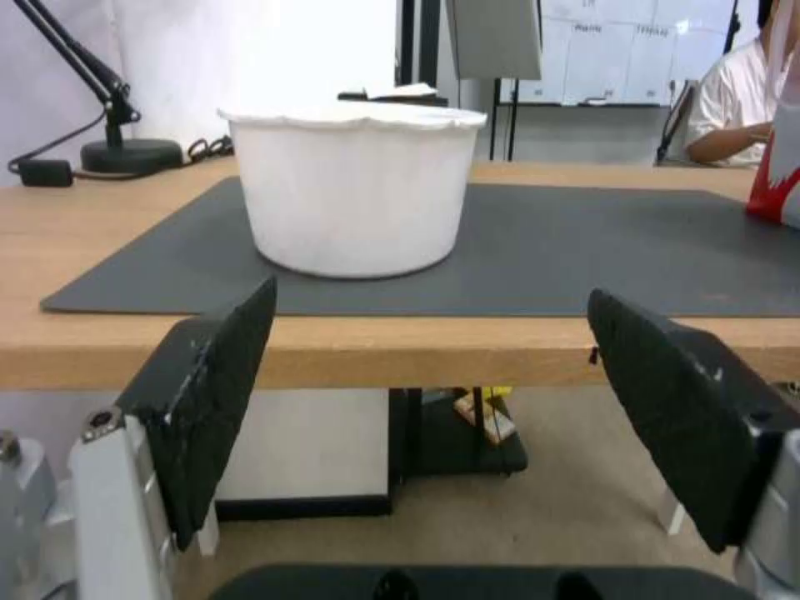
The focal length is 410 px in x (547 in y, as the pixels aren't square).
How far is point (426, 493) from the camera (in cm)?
124.6
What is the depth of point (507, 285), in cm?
35.0
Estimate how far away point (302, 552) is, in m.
1.076
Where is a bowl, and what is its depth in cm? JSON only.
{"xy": [354, 197], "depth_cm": 31.1}
